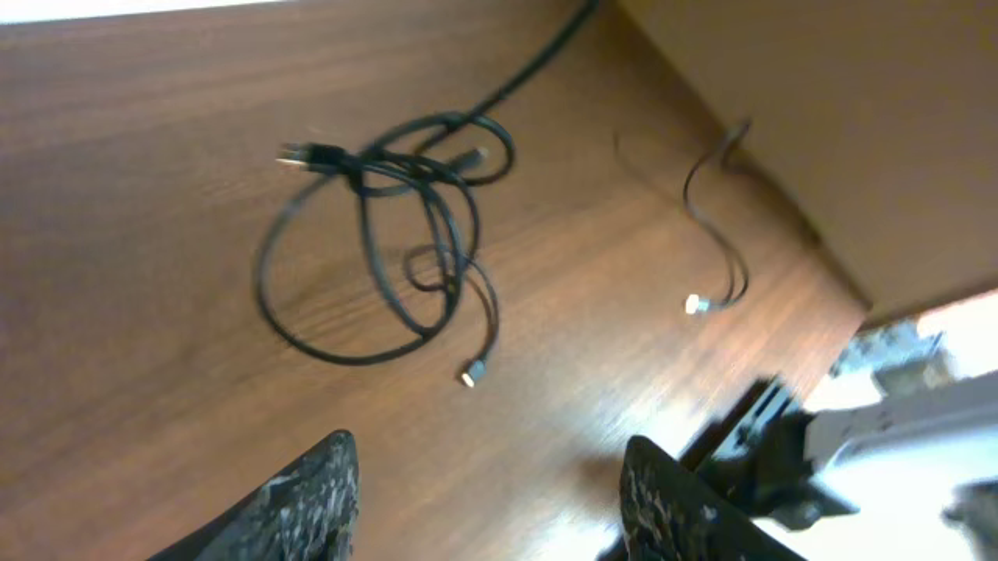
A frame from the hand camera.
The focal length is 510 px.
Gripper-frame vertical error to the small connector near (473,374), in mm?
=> 235mm down
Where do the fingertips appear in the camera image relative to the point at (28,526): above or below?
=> above
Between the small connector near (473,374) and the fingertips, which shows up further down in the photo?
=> the fingertips
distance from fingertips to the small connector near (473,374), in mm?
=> 417mm
